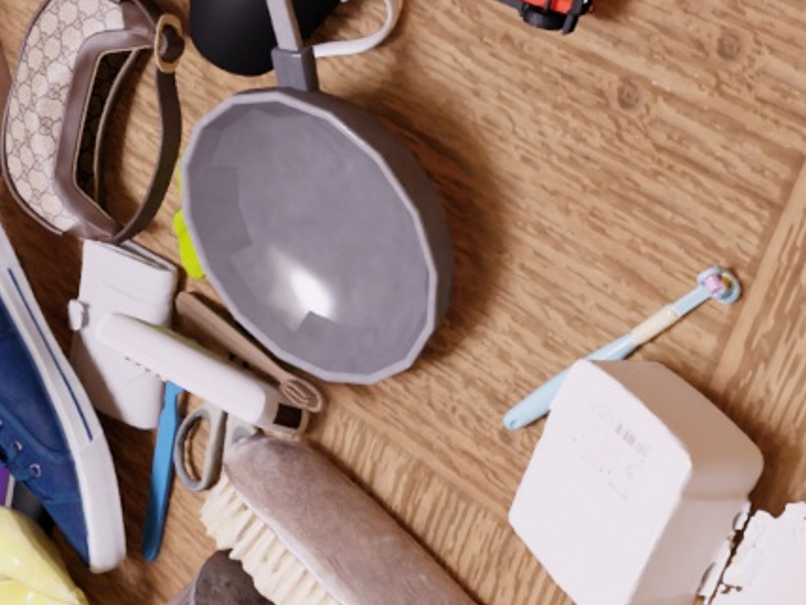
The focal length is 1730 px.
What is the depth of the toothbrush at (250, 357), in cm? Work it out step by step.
Edge pixels: (177, 296), (321, 411)
Actual size across the view ≈ 11.1 cm
Size in pixels = √((321 − 177)² + (411 − 296)²) = 184 px
Depth = focal length × actual size / size in pixels = 1730 × 11.1 / 184 = 104.4 cm
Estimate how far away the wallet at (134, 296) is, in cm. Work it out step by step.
Edge pixels: (137, 243), (106, 415)
Actual size across the view ≈ 11.5 cm
Size in pixels = √((137 − 106)² + (415 − 243)²) = 175 px
Depth = focal length × actual size / size in pixels = 1730 × 11.5 / 175 = 113.7 cm
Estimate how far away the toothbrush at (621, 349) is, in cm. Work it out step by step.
Edge pixels: (502, 418), (736, 276)
Actual size across the view ≈ 13.8 cm
Size in pixels = √((736 − 502)² + (418 − 276)²) = 274 px
Depth = focal length × actual size / size in pixels = 1730 × 13.8 / 274 = 87.1 cm
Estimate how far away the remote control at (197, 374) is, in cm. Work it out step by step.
Edge pixels: (99, 320), (303, 428)
Actual size across the view ≈ 14.0 cm
Size in pixels = √((303 − 99)² + (428 − 320)²) = 231 px
Depth = focal length × actual size / size in pixels = 1730 × 14.0 / 231 = 104.8 cm
